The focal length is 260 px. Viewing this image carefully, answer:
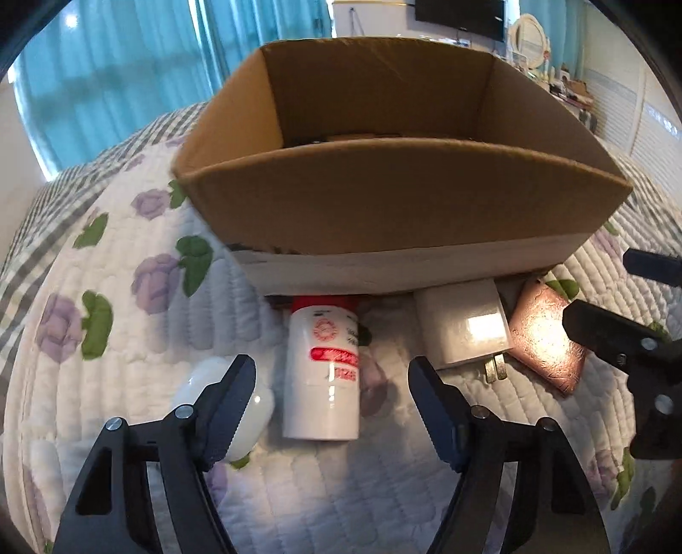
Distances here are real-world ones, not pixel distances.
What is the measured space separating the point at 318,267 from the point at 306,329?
0.031 meters

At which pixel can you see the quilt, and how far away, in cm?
(127,341), 11.8 cm

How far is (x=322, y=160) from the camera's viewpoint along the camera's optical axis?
6.1cm

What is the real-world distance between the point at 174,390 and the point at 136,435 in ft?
0.206

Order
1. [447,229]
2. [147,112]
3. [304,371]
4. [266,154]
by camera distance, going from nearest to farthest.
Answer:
[266,154] → [447,229] → [304,371] → [147,112]

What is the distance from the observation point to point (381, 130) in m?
0.224

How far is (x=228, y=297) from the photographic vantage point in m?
0.151

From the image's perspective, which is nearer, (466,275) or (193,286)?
(466,275)

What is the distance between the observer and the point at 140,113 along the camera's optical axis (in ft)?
2.449

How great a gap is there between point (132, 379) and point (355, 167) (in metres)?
0.147

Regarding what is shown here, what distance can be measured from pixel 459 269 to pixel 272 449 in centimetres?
13.0

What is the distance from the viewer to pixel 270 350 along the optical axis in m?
0.139

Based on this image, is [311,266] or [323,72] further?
[323,72]

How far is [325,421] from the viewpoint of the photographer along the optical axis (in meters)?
0.103

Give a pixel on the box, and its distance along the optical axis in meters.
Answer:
(383, 204), 0.077 meters

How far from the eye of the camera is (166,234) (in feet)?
0.555

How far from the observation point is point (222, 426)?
7.4 centimetres

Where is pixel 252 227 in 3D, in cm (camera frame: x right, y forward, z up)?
(-2.6, 8.2, 2.1)

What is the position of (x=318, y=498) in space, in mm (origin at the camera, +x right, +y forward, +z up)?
(-6, 96, -98)
